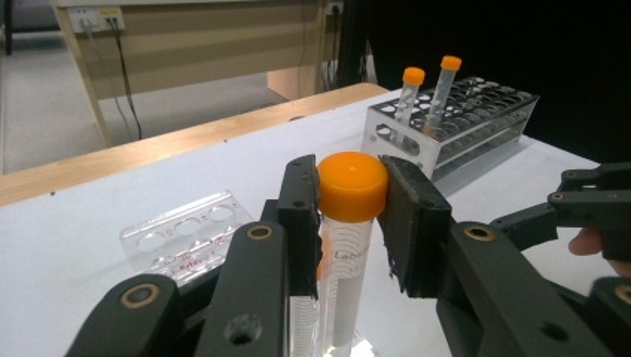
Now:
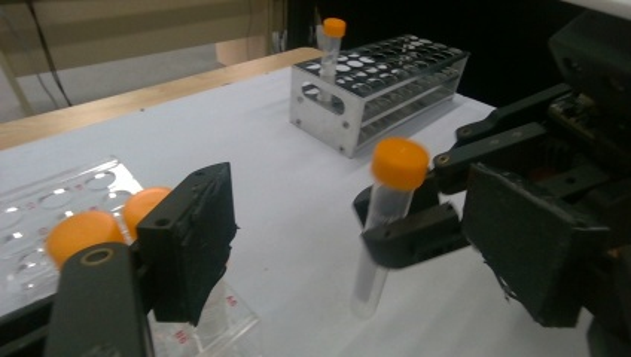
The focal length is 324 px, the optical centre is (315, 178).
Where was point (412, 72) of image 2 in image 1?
[484, 116]
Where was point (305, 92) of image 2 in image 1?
[378, 132]
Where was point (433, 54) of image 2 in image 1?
[503, 98]
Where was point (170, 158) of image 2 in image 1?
[254, 188]
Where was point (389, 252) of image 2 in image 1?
moved
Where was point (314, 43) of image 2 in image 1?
[364, 74]
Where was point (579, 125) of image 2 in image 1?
out of view
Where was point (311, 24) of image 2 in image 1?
[362, 56]
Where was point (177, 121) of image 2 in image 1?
[257, 153]
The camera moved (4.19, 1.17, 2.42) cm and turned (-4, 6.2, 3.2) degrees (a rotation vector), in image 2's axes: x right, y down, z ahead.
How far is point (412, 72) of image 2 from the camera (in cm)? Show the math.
In image 1: (484, 116)
Lens distortion: small
Corrected for the turn = (484, 116) rotated by (4, -6.2, -3.2) degrees = (440, 88)
Shift in x = 440 - 412 = 28 px
Pixels from centre = 440 - 315 = 125 px
Depth = (focal length * move right - pixels from centre * move ahead) / shift = (324 * 4.19 - 125 * 2.42) / 28 = (1357.56 - 302.5) / 28 = 1055.06 / 28 = 37.7 cm
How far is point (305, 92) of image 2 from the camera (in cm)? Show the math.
In image 1: (378, 132)
Lens distortion: small
Corrected for the turn = (378, 132) rotated by (4, -6.2, -3.2) degrees = (340, 107)
Shift in x = 340 - 305 = 35 px
Pixels from centre = 340 - 315 = 25 px
Depth = (focal length * move right - pixels from centre * move ahead) / shift = (324 * 4.19 - 25 * 2.42) / 35 = (1357.56 - 60.5) / 35 = 1297.06 / 35 = 37.1 cm
